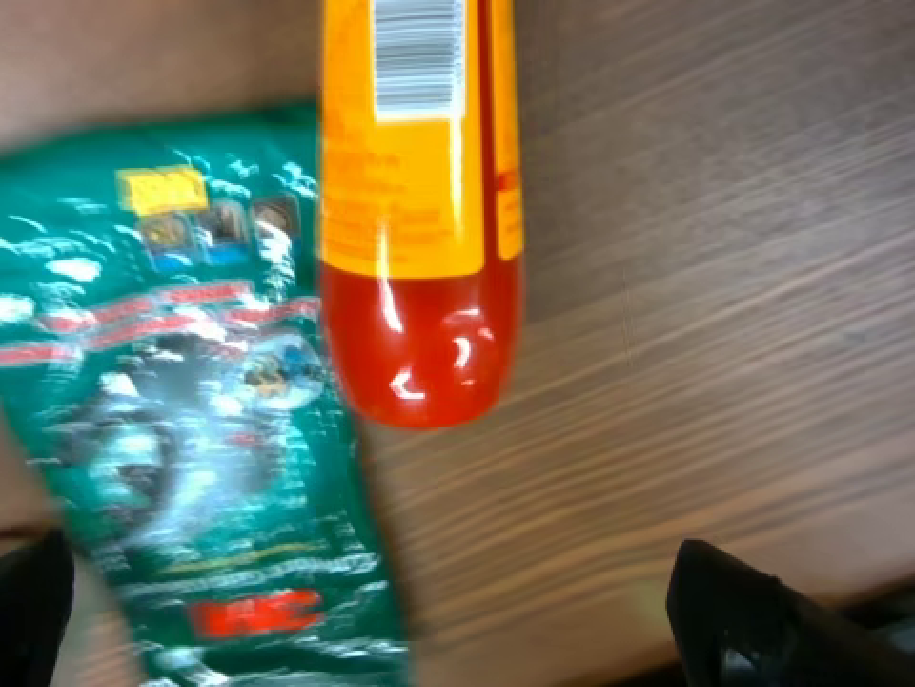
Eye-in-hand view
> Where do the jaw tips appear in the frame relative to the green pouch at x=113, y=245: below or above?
In the frame, the jaw tips are below the green pouch at x=113, y=245.
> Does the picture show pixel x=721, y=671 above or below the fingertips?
In the picture, pixel x=721, y=671 is below the fingertips.
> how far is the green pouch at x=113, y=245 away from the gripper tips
Estimated at 0.144 metres.
